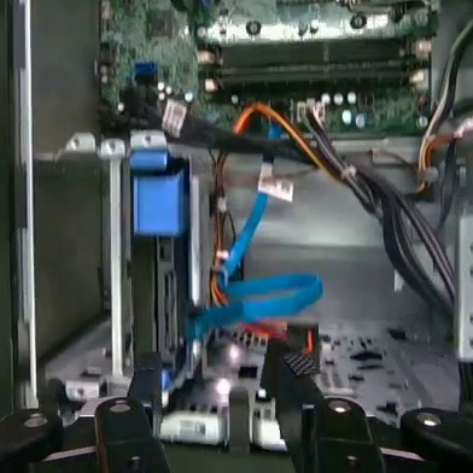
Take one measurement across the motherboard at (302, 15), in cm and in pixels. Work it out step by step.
Real size ~ 24.7 cm
Edge pixels: (100, 15), (434, 15)
Size in the image = 434 - 100 = 334 px
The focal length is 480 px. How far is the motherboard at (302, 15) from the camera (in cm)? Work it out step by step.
Distance from the camera = focal length * real size / size in the image = 480 * 24.7 / 334 = 35.5 cm
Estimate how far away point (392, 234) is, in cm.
25.5
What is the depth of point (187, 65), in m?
0.367
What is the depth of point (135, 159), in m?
0.226
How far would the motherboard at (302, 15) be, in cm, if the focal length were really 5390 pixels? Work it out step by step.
Distance from the camera = focal length * real size / size in the image = 5390 * 24.7 / 334 = 398.6 cm
